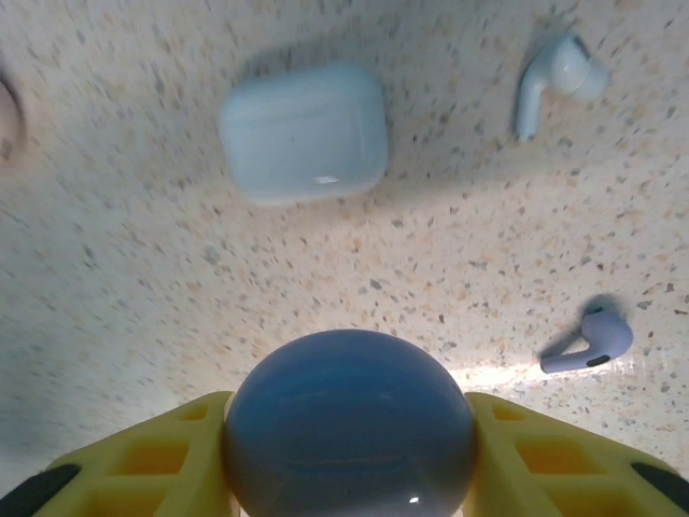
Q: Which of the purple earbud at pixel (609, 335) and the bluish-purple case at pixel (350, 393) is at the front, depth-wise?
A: the bluish-purple case
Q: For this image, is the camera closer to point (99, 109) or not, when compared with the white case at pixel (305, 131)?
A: no
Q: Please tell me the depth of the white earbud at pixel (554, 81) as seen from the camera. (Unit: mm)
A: approximately 129 mm
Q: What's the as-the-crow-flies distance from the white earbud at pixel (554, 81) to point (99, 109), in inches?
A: approximately 6.9 in
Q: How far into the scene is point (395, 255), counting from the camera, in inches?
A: approximately 6.5 in
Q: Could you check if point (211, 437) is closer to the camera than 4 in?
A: yes
